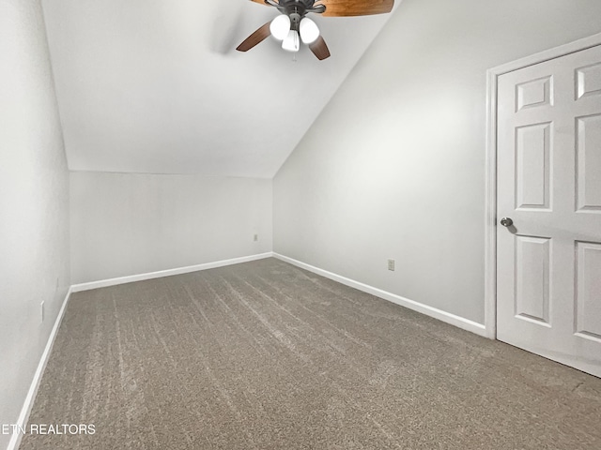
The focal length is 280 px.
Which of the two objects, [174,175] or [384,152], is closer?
[384,152]

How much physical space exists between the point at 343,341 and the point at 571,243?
160cm

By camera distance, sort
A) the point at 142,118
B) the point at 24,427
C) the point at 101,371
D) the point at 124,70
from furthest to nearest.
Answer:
the point at 142,118
the point at 124,70
the point at 101,371
the point at 24,427

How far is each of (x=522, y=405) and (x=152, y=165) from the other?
4141 mm

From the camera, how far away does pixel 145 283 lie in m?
3.54

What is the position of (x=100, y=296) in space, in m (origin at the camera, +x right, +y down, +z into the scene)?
(-2.20, 0.79, 3.08)

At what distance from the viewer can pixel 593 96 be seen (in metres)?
1.63

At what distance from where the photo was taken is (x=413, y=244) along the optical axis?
2668 millimetres

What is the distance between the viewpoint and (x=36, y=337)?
1.63 metres

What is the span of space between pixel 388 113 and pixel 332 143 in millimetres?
881

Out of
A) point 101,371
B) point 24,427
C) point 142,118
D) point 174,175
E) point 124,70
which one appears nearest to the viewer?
point 24,427

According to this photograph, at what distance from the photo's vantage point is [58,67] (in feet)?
7.45

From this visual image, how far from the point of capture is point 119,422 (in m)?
1.35

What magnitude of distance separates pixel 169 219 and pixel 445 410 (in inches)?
147

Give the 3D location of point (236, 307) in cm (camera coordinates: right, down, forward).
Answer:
(-64, 81, 278)

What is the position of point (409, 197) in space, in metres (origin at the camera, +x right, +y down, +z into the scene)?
(1.04, -0.26, 2.68)

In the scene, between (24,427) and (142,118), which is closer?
(24,427)

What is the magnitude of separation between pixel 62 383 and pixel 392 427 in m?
1.84

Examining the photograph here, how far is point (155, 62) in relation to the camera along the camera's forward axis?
2.48 m

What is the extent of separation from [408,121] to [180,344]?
8.90 ft

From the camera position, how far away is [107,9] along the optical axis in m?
2.04

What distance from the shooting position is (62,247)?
265 cm

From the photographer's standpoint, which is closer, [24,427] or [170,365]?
[24,427]
